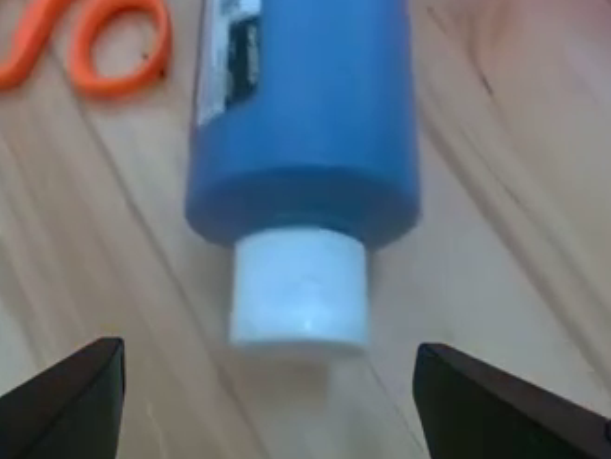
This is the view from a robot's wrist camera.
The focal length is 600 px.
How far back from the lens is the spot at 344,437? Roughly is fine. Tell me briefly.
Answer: The distance between the lens and the spot at 344,437 is 0.14 m.
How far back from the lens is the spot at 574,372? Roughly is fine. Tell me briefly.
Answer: The distance between the lens and the spot at 574,372 is 0.15 m.
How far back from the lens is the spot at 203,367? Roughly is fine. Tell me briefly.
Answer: The distance between the lens and the spot at 203,367 is 0.14 m.
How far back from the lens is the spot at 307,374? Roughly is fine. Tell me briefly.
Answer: The distance between the lens and the spot at 307,374 is 0.15 m.
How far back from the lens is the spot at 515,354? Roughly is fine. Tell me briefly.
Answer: The distance between the lens and the spot at 515,354 is 0.15 m.
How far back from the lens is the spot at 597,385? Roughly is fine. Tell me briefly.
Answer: The distance between the lens and the spot at 597,385 is 0.15 m.
